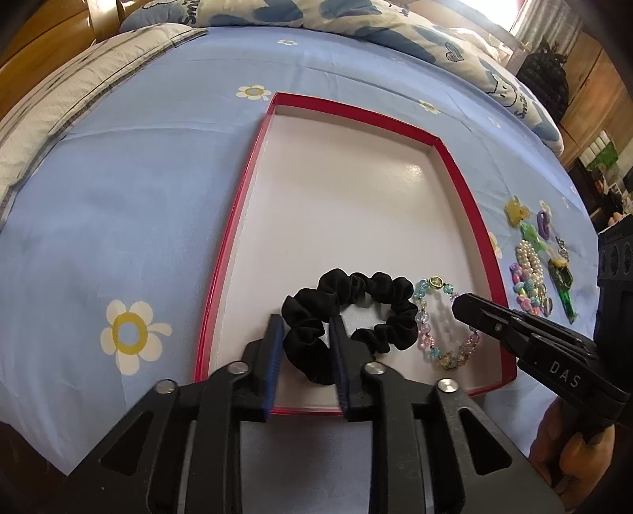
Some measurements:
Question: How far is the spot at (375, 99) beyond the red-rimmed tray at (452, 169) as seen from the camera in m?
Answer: 0.082 m

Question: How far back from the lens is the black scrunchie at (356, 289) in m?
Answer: 0.144 m

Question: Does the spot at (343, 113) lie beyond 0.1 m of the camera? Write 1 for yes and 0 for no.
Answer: 1

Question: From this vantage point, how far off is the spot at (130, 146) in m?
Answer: 0.187 m

